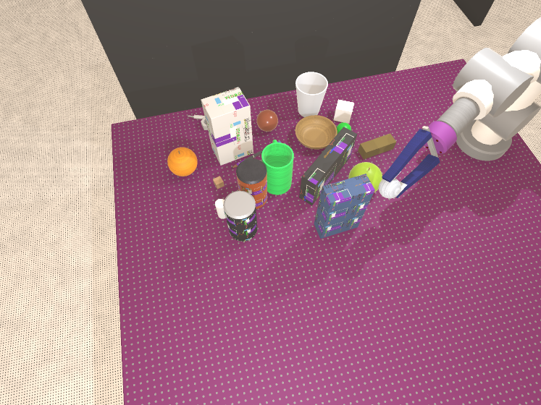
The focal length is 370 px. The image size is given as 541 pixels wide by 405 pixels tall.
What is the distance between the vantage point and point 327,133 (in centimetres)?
99.2

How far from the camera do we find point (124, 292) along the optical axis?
0.793 meters

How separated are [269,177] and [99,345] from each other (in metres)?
0.947

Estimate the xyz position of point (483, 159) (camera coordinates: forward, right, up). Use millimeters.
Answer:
(947, 538, 109)

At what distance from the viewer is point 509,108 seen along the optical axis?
0.831 m

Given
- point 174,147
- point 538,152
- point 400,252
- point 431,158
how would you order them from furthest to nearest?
1. point 538,152
2. point 174,147
3. point 400,252
4. point 431,158

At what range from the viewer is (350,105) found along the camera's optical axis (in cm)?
99.0

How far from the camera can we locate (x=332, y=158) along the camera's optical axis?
0.843m

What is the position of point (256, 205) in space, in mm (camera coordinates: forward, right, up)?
(871, -32, -7)

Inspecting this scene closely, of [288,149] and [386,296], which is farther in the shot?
[288,149]

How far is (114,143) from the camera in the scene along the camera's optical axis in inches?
38.90

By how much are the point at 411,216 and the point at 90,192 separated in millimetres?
1346

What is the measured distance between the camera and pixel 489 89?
732 mm

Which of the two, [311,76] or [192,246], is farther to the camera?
[311,76]

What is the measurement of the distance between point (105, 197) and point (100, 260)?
0.953 feet

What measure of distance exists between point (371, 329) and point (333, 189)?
29.4 cm

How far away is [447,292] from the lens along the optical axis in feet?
2.594
